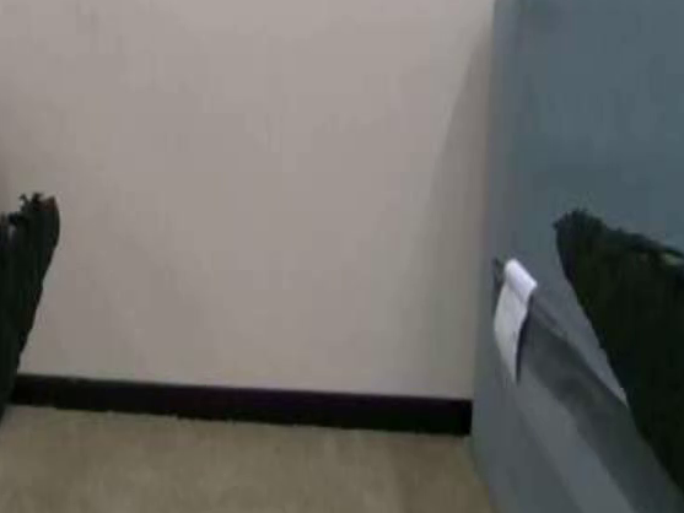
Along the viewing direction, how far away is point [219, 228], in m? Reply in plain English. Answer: 1.032 m from the camera.
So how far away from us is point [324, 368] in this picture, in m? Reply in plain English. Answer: It's 1.086 m away.
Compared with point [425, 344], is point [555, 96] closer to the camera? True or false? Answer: true
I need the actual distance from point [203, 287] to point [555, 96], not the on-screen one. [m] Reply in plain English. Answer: Approximately 0.603 m.
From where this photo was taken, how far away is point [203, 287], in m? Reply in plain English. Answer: About 1.047 m.
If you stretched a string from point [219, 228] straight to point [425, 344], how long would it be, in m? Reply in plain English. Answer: approx 0.392 m
